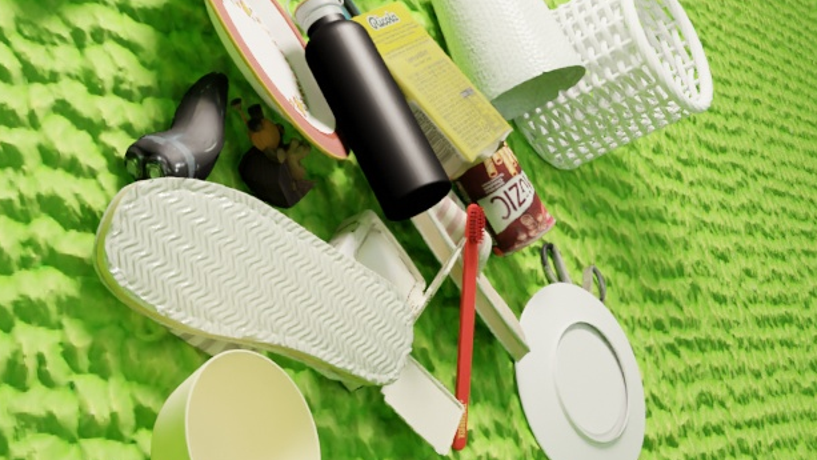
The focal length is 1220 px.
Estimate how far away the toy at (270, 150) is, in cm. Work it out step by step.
Endpoints: (261, 106), (261, 200)
Real span: about 7.5 cm
Span in pixels = 200 - 106 = 94 px
Distance from the camera = focal length * real span / span in pixels = 1220 * 7.5 / 94 = 97.3 cm
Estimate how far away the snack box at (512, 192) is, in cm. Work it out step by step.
Endpoints: (481, 162), (532, 244)
Real span: about 9.8 cm
Span in pixels = sqrt((532 - 481)^2 + (244 - 162)^2) = 97 px
Distance from the camera = focal length * real span / span in pixels = 1220 * 9.8 / 97 = 123.3 cm
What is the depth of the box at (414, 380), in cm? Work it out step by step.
Endpoints: (365, 212), (449, 454)
Real span: about 21.3 cm
Span in pixels = sqrt((449 - 365)^2 + (454 - 212)^2) = 256 px
Distance from the camera = focal length * real span / span in pixels = 1220 * 21.3 / 256 = 101.5 cm
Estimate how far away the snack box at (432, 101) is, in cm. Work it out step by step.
Endpoints: (390, 3), (483, 159)
Real span: about 17.2 cm
Span in pixels = sqrt((483 - 390)^2 + (159 - 3)^2) = 182 px
Distance from the camera = focal length * real span / span in pixels = 1220 * 17.2 / 182 = 115.3 cm
